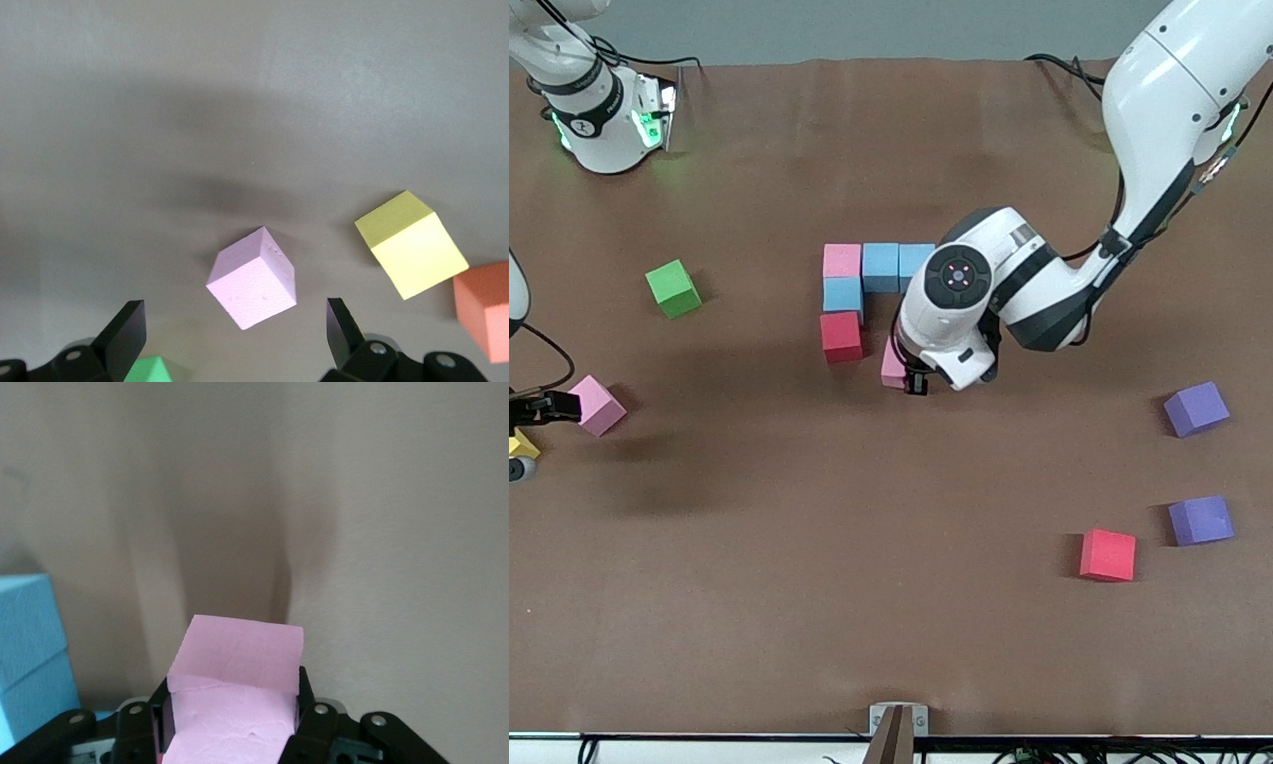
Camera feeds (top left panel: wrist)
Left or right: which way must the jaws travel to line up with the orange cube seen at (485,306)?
Right
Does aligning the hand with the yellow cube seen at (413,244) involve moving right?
Yes
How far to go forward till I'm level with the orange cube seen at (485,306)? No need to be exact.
0.10 meters
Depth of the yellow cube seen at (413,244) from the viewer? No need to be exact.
0.26 meters
